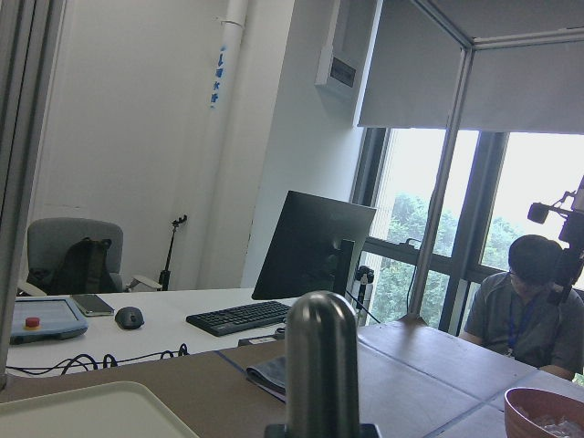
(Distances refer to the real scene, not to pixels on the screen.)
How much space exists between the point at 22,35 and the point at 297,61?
2175 mm

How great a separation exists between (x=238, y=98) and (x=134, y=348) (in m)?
1.954

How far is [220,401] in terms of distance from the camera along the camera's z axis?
0.672 meters

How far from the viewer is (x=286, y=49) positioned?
2454mm

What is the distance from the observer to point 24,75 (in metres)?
0.534

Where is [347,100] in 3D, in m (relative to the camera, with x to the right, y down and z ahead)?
(0.382, -0.843, 2.962)

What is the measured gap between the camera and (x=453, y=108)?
1.363m

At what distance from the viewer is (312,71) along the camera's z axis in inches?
104.58

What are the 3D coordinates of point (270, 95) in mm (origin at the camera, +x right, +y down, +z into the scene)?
(-129, -743, 2499)

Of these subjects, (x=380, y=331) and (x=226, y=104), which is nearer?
(x=380, y=331)

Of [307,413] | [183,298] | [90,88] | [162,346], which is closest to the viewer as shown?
[307,413]

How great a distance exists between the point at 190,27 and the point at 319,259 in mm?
2141

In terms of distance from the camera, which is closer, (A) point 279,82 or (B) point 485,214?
(A) point 279,82

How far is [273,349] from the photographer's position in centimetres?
92.8

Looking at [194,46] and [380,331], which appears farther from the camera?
[194,46]

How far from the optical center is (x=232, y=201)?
2.657m

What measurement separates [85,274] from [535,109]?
248.9 centimetres

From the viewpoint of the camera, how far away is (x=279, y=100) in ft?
8.207

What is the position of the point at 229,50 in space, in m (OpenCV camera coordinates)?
(-0.387, -1.053, 2.615)

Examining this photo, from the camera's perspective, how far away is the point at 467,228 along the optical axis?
2720 millimetres

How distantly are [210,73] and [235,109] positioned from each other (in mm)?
344

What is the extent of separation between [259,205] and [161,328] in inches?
55.55

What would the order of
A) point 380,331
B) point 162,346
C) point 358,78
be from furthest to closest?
point 358,78 → point 380,331 → point 162,346
